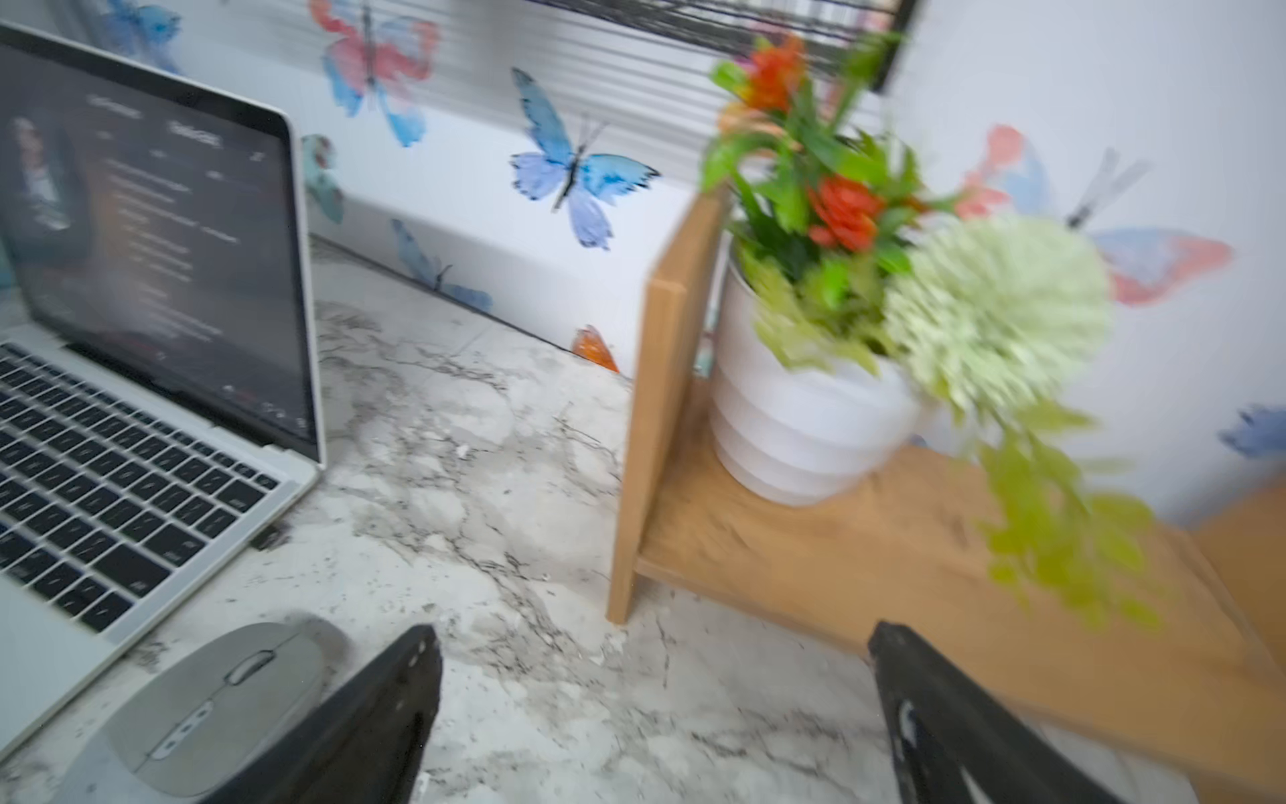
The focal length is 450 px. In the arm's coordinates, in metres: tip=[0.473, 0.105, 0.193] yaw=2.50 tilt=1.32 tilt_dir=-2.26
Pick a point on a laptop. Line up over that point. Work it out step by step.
Laptop: pixel (163, 445)
Spot straight below the gripper: below the picture
Error right in the picture ≈ -0.304 m
Error up in the picture ≈ 0.168 m
Picture right, in the arm's axes = (cos(yaw), sin(yaw)) = (cos(2.50), sin(2.50)) = (-0.801, 0.598)
Picture up, in the arm's axes = (-sin(yaw), cos(yaw)) = (-0.598, -0.801)
Move = error right × picture right + error up × picture up = -0.304 × (-0.801, 0.598) + 0.168 × (-0.598, -0.801) = (0.143, -0.316) m
Goal = tip + move = (0.473, 0.105) + (0.143, -0.316) = (0.616, -0.211) m
Distance to move = √(0.143² + (-0.316)²) = 0.347 m
Already lined up (within 0.02 m)? 0.347 ≥ 0.02, so no
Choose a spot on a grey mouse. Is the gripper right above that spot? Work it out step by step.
Grey mouse: pixel (230, 699)
Spot straight below the gripper: below the picture
Error right in the picture ≈ -0.182 m
Error up in the picture ≈ 0.036 m
Picture right, in the arm's axes = (cos(yaw), sin(yaw)) = (cos(2.50), sin(2.50)) = (-0.801, 0.598)
Picture up, in the arm's axes = (-sin(yaw), cos(yaw)) = (-0.598, -0.801)
Move = error right × picture right + error up × picture up = -0.182 × (-0.801, 0.598) + 0.036 × (-0.598, -0.801) = (0.124, -0.138) m
Goal = tip + move = (0.473, 0.105) + (0.124, -0.138) = (0.597, -0.033) m
Distance to move = √(0.124² + (-0.138)²) = 0.186 m
Lined up (within 0.02 m)? 0.186 ≥ 0.02, so no
